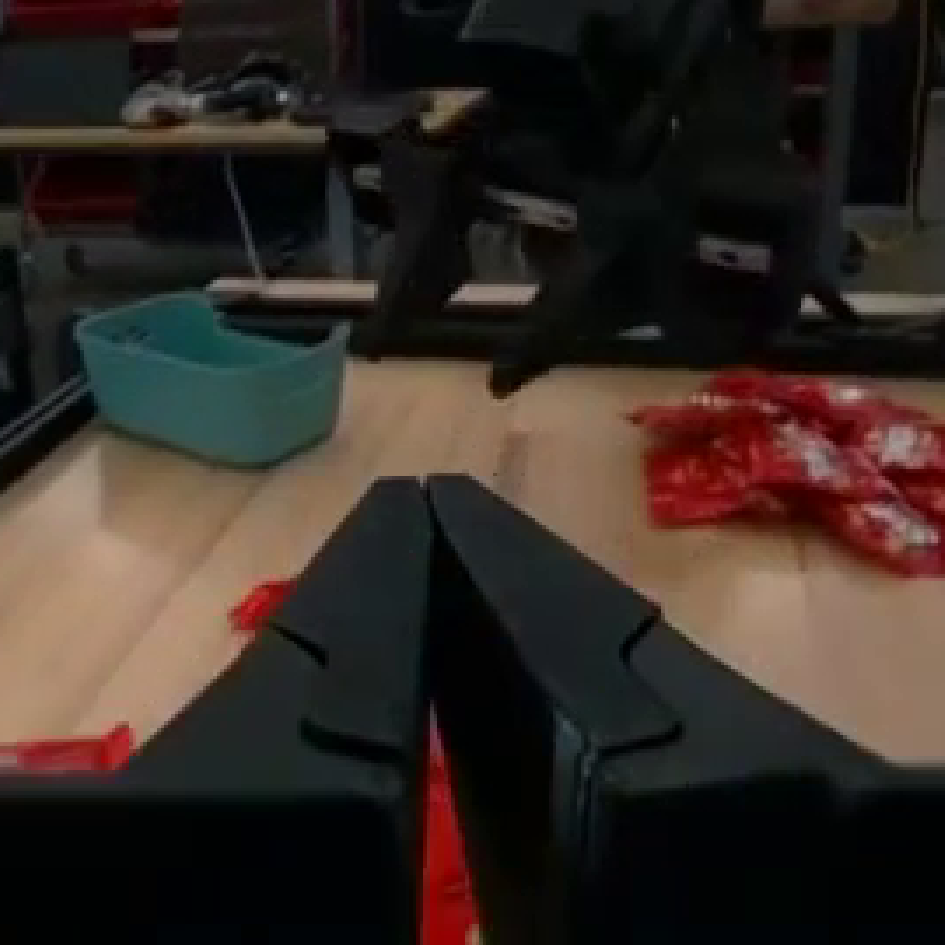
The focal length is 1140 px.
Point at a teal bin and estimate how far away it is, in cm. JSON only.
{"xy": [208, 390], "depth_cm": 60.8}
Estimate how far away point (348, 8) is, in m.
3.191
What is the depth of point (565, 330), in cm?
38.4
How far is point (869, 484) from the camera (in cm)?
51.6
